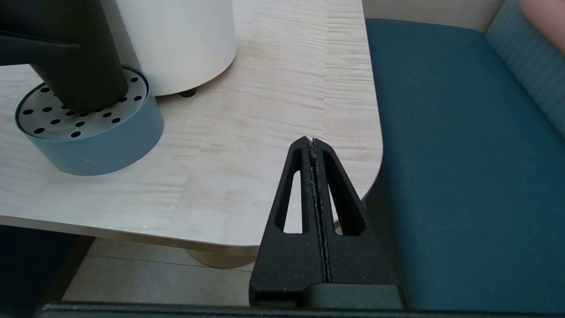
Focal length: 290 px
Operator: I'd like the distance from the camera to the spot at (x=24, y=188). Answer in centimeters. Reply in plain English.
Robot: The spot at (x=24, y=188) has a depth from the camera of 26.7 centimeters.
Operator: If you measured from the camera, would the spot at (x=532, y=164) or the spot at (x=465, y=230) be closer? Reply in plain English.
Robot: The nearer to the camera, of the spot at (x=532, y=164) and the spot at (x=465, y=230), is the spot at (x=465, y=230).
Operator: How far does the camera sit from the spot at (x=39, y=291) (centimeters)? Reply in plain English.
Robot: The range from the camera to the spot at (x=39, y=291) is 86.8 centimeters.
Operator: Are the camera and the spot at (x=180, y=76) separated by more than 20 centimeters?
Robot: Yes
